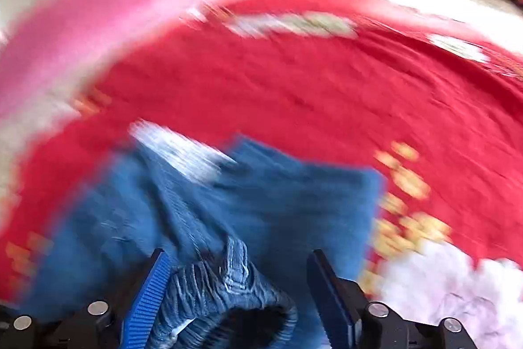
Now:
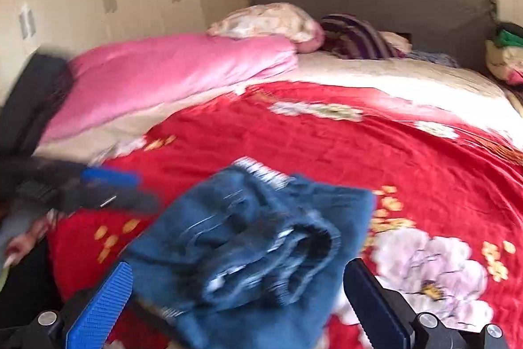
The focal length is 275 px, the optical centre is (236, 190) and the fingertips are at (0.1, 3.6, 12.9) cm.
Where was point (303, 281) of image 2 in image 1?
out of view
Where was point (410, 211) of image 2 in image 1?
[439, 197]
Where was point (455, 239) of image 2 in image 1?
[508, 264]
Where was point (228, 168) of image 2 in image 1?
[128, 153]
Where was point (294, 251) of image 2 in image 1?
[203, 342]
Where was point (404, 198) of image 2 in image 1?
[429, 167]
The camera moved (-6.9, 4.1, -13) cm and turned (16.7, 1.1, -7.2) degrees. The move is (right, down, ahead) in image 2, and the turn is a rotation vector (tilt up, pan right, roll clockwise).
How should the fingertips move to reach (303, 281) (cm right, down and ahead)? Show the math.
In image 1: out of view, so can't triangulate
Depth by eye ≈ 20.3 cm
Right of the camera ≈ 5.2 cm
Down from the camera ≈ 7.1 cm
From the fingertips = (right, down, depth) - fingertips = (5.2, 7.1, 20.3) - (0.1, 3.6, 12.9) = (5.1, 3.5, 7.4) cm
Would closing now pinch that exact spot? no
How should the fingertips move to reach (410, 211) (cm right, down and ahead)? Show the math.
In image 1: (439, 197)
Lens distortion: significant, but it mostly cancels in the depth
With the camera's turn undone = (439, 197) rotated by (-16.7, -1.1, 7.2) degrees = (436, 306)
Shift in y = 306 - 211 = 95 px
Pixels from centre = 306 - 190 = 116 px
Depth = (focal length * move down - pixels from centre * move ahead) / shift = (275 * 4.1 - 116 * (-13)) / 95 = (1127.5 - (-1508)) / 95 = 2635.5 / 95 = 27.7 cm
Right of the camera ≈ 20.5 cm
Down from the camera ≈ 2.5 cm
From the fingertips = (right, down, depth) - fingertips = (20.5, 2.5, 27.7) - (0.1, 3.6, 12.9) = (20.4, -1.1, 14.8) cm
Would closing now pinch that exact spot? no
